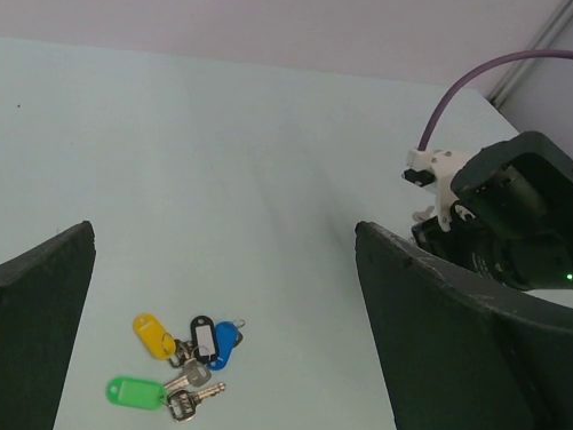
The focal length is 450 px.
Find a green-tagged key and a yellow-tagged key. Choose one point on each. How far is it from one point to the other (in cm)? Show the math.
Green-tagged key: at (126, 390), depth ≈ 36.1 cm
Yellow-tagged key: at (157, 339), depth ≈ 39.6 cm
Offset across the image ≈ 3.6 cm
Depth offset = 39.6 - 36.1 = 3.5 cm
Distance = sqrt(offset across the image^2 + depth offset^2) = sqrt(3.6^2 + 3.5^2) = 5.0 cm
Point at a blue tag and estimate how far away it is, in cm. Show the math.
Location: (228, 333)
Edges: (221, 368), (228, 321)
Span in the image = sqrt((228 - 221)^2 + (368 - 321)^2) = 48 px
Physical span ≈ 4.4 cm
Depth = focal length * physical span / span in the image = 450 * 4.4 / 48 = 41.3 cm
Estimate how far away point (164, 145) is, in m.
0.585
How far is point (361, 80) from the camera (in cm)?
85.8
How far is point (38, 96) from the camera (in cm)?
58.6
